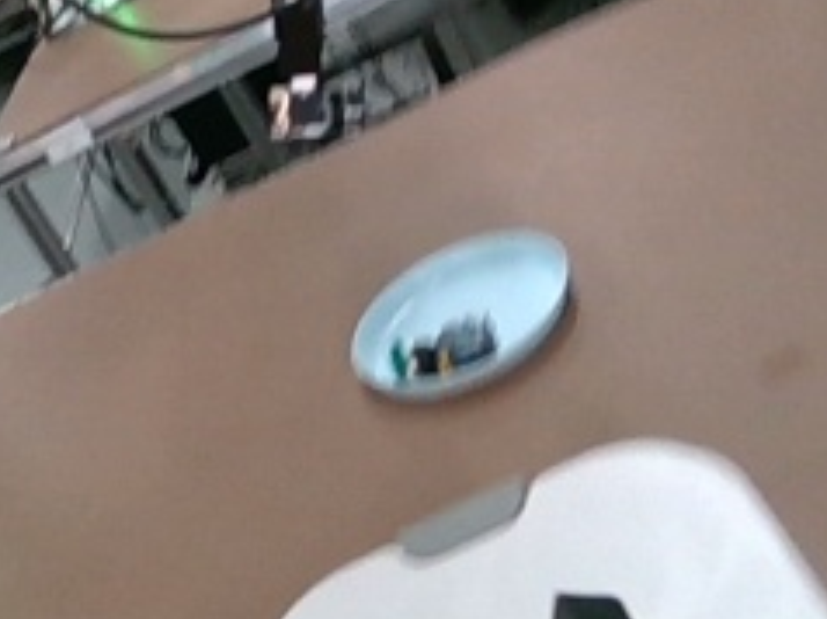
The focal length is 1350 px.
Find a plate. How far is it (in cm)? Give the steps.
Position in the image: (505, 279)
Opposite edges: (356, 371), (567, 265)
Size in the image = √((567 - 356)² + (371 - 265)²) = 236 px
Physical size ≈ 18.6 cm
Distance = focal length × physical size / size in the image = 1350 × 18.6 / 236 = 106.4 cm
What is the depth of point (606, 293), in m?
1.02
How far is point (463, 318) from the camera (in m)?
1.07
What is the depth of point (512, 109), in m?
1.39
